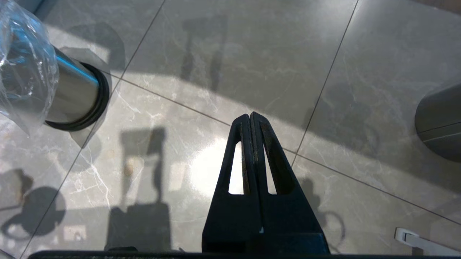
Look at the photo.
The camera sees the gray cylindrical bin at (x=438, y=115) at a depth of 56.9 cm.
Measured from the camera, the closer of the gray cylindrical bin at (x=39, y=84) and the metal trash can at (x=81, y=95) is the gray cylindrical bin.
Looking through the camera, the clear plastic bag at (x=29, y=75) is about 46.6 cm away.
